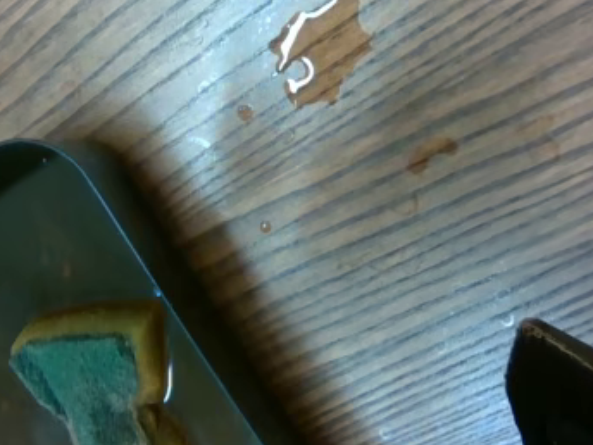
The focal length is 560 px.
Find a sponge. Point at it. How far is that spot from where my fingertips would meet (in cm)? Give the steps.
Where the fingertips would meet: at (236, 348), depth ≈ 9.5 cm
Sponge: at (88, 357), depth ≈ 19.3 cm
Forward = object depth - fingertip depth = 19.3 - 9.5 = 9.8 cm
Right of the fingertips ≈ -5.2 cm
Down from the fingertips ≈ 4.0 cm
Distance = sqrt(forward^2 + right^2 + down^2) = sqrt(9.8^2 + (-5.2)^2 + 4.0^2) = 11.8 cm
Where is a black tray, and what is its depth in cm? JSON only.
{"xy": [30, 240], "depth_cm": 22.2}
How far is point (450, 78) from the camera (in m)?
0.19
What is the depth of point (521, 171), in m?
0.19
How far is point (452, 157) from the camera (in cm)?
19.1
